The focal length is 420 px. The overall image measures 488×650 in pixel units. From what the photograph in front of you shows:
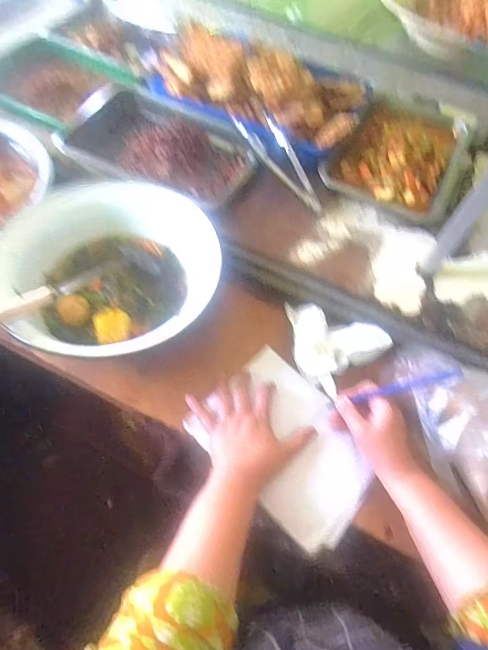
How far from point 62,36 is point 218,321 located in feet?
2.261

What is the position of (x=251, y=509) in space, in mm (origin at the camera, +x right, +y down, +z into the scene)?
(7, 192, 433)

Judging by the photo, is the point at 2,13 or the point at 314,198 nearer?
the point at 314,198

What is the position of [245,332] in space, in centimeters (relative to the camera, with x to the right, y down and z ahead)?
(0.2, 1.0, 60.2)

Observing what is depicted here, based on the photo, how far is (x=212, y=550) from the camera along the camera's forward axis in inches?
15.58

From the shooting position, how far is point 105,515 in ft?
3.628

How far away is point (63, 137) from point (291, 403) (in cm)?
54.4

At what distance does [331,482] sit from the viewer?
50.1 centimetres

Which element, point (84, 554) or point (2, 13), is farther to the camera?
point (84, 554)

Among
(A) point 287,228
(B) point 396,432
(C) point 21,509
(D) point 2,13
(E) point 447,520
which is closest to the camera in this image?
(E) point 447,520

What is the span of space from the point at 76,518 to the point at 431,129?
3.933 feet

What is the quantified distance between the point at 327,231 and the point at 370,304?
0.459ft

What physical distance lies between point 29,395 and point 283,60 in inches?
36.17

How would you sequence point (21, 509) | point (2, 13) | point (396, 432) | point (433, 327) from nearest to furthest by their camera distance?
point (396, 432), point (433, 327), point (2, 13), point (21, 509)

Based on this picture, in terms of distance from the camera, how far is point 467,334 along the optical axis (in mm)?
578

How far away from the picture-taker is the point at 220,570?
15.40 inches

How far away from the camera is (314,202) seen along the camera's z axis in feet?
2.170

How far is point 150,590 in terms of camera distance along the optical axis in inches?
13.20

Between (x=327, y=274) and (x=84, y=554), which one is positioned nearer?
(x=327, y=274)

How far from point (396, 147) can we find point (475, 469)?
1.663 feet

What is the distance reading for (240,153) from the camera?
724mm

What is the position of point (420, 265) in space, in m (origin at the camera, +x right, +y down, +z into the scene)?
(0.267, -0.089, 0.628)

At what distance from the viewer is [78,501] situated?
3.560ft
